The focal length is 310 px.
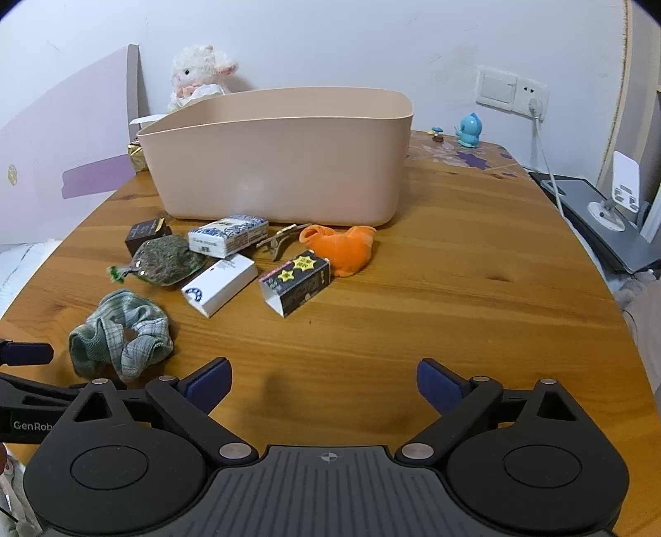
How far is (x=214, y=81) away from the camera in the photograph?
1.606 ft

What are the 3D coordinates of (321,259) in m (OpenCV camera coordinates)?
(-0.007, -0.024, 0.245)

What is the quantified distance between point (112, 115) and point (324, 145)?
70.0 centimetres

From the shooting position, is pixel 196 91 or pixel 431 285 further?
pixel 196 91

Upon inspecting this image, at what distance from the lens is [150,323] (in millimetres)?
202

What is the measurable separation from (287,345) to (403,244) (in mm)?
155

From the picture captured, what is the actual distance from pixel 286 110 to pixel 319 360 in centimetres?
36.9

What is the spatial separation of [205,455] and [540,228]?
415 mm

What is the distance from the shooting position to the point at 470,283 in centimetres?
25.3

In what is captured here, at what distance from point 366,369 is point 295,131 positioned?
0.634 feet

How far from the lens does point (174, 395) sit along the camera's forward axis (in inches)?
3.10

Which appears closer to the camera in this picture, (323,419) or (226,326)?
(323,419)

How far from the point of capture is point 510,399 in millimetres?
79

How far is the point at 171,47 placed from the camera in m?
0.491

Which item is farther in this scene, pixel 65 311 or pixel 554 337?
pixel 65 311

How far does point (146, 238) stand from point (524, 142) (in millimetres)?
755

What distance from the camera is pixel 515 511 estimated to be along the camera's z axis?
35 mm

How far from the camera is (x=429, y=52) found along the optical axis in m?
0.466

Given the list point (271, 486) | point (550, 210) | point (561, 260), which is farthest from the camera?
point (550, 210)

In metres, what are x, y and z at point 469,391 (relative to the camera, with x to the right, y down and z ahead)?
(0.047, 0.034, 0.092)

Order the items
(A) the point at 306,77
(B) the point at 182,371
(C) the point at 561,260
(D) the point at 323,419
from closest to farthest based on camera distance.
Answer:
(D) the point at 323,419 < (B) the point at 182,371 < (C) the point at 561,260 < (A) the point at 306,77

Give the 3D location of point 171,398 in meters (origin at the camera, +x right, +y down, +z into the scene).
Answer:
(-0.045, 0.031, 0.076)

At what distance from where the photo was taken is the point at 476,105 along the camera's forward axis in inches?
20.70
